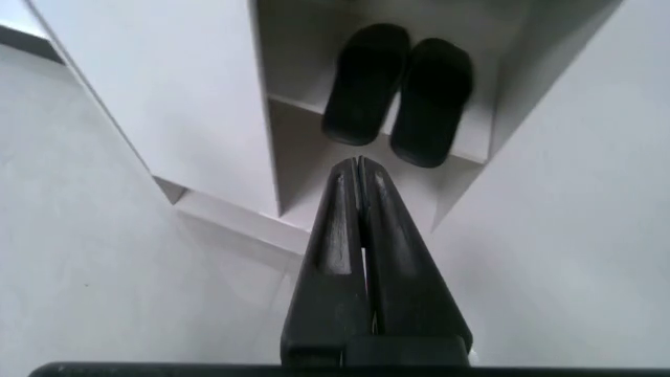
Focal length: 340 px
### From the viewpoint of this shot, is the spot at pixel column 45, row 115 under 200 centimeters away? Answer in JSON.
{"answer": true}

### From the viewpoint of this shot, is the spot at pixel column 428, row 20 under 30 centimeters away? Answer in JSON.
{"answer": false}

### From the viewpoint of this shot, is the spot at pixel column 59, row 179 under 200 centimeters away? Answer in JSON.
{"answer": true}

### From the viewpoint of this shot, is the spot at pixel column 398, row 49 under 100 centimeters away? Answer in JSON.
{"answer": true}

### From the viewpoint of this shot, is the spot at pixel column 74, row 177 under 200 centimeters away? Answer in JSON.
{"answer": true}

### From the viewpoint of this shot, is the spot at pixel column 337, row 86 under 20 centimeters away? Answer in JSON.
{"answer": false}

